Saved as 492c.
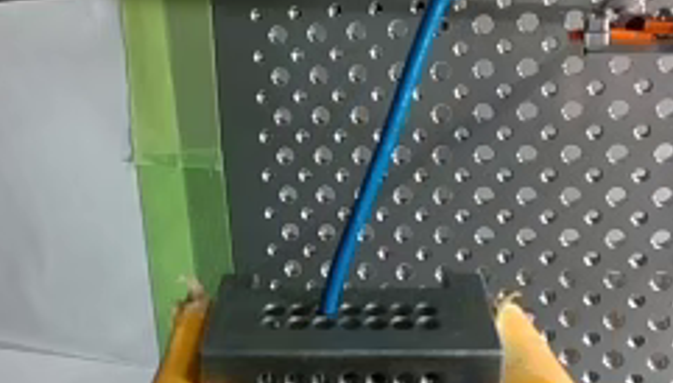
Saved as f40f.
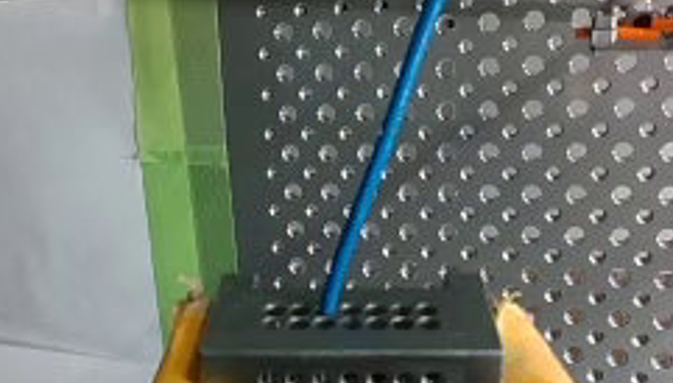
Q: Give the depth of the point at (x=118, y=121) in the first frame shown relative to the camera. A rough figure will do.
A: 450 millimeters
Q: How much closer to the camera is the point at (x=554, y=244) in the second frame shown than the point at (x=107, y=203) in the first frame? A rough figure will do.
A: 61 millimeters
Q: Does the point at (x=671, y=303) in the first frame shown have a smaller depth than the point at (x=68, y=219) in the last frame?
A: yes
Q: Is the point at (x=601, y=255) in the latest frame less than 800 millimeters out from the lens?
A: yes
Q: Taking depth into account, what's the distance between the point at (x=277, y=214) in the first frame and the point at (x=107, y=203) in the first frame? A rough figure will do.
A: 99 millimeters
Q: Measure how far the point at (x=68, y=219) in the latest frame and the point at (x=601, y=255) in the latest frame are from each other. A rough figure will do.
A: 288 millimeters
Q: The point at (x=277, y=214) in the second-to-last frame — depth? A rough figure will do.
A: 436 millimeters
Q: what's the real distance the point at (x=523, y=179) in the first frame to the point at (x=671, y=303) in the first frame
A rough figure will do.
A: 90 millimeters
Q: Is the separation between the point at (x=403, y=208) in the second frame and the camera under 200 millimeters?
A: no
